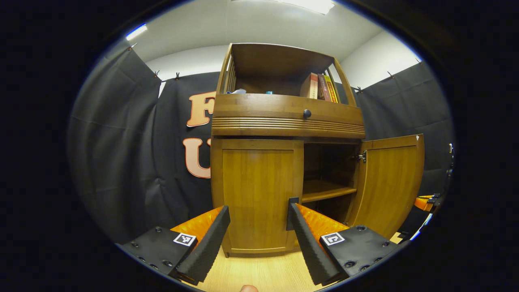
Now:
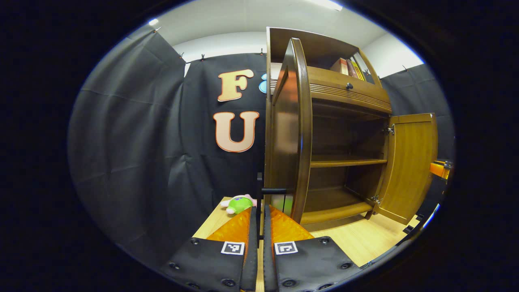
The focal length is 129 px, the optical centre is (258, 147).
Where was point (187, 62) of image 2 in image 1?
[163, 81]
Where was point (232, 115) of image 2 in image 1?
[199, 141]
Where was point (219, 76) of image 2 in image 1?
[190, 98]
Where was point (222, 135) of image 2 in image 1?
[191, 161]
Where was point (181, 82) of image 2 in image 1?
[155, 104]
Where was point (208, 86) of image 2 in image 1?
[180, 109]
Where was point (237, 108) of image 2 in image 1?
[205, 134]
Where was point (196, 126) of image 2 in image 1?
[167, 150]
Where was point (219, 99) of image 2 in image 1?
[188, 124]
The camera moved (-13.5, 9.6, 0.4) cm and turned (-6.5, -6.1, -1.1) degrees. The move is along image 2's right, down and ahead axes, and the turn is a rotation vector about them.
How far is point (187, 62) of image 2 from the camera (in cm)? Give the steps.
In image 1: (163, 81)
Lens distortion: too large to triangulate
Depth ≈ 88.7 cm
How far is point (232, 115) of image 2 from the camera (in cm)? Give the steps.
In image 1: (199, 141)
Lens distortion: too large to triangulate
Depth ≈ 88.5 cm
